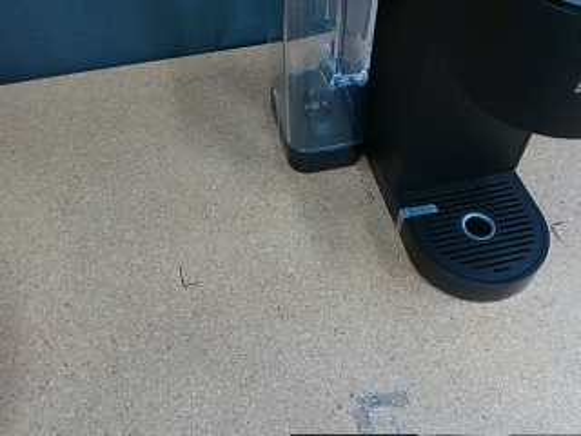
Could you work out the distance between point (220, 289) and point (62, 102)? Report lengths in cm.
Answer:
29.8cm
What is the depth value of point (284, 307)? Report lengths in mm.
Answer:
465mm
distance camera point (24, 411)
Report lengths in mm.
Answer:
414mm
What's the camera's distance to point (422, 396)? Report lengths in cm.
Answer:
42.3cm
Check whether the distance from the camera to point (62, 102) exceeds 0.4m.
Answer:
yep
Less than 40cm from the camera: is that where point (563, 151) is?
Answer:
nope
